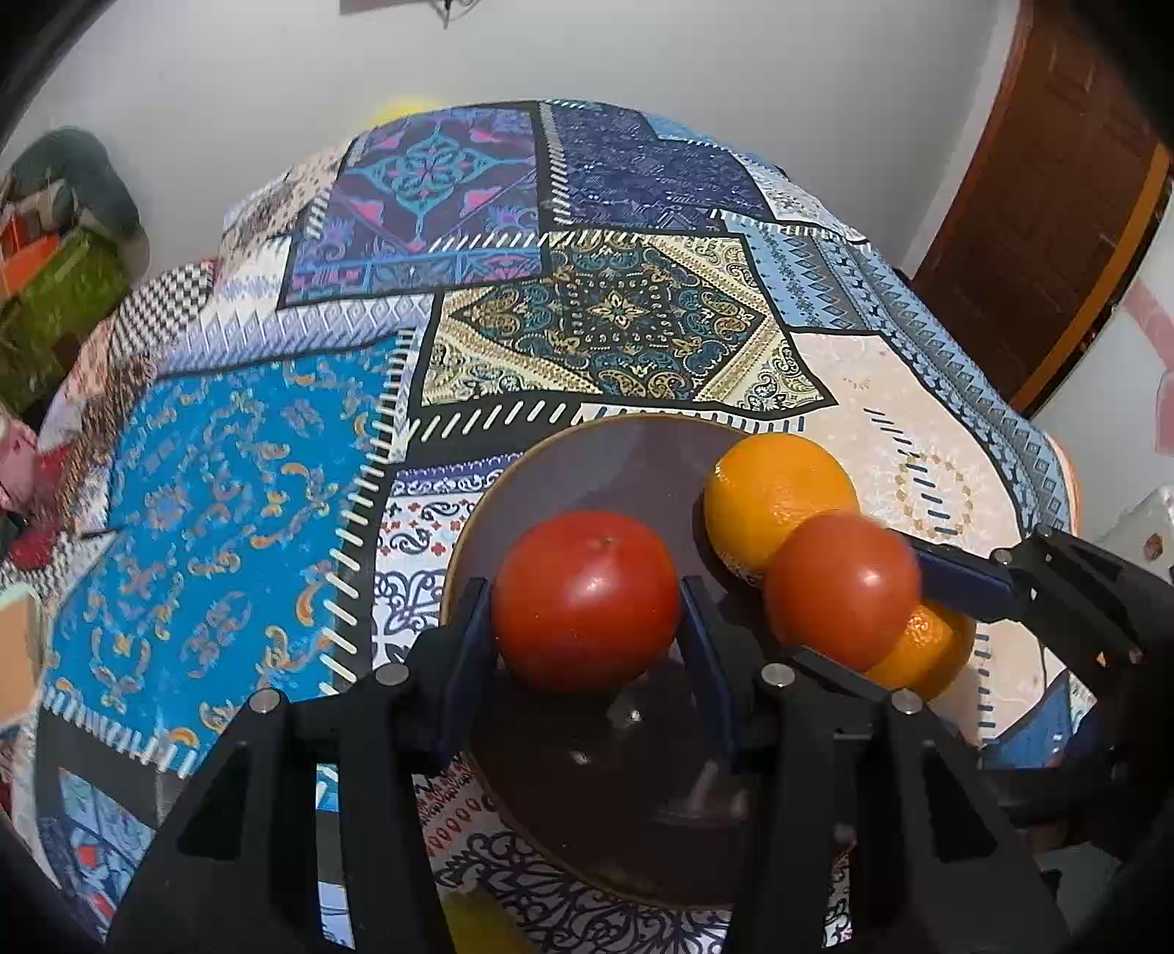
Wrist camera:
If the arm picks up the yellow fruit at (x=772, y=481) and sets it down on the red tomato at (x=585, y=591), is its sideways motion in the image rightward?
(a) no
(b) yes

a

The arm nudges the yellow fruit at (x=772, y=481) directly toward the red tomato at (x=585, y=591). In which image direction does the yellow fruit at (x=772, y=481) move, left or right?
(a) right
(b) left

b

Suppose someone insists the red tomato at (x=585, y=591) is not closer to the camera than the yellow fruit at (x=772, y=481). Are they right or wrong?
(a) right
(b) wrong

b

